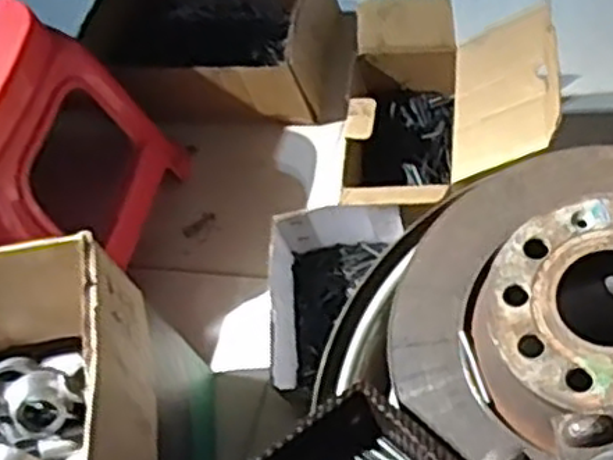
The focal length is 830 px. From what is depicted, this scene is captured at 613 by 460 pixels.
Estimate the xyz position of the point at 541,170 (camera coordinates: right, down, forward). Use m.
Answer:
(0.159, -0.042, 0.552)

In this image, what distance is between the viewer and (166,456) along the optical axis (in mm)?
732

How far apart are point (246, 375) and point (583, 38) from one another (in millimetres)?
605

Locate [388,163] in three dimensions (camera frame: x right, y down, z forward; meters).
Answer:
(0.098, -0.075, 0.969)

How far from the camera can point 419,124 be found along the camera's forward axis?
0.99 meters

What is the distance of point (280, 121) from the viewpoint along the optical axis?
1099 mm

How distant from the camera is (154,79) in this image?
104.9 centimetres

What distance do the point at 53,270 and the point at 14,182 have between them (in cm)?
16.5

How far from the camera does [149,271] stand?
1.01 metres

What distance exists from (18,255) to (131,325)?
3.87 inches

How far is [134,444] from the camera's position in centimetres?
68.0

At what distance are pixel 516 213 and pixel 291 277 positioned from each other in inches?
16.85

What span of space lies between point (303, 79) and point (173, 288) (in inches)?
11.34

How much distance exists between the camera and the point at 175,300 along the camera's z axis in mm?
997

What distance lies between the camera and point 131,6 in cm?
117.2

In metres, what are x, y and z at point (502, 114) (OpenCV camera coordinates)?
(0.203, -0.120, 0.850)

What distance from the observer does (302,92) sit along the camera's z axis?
1048mm
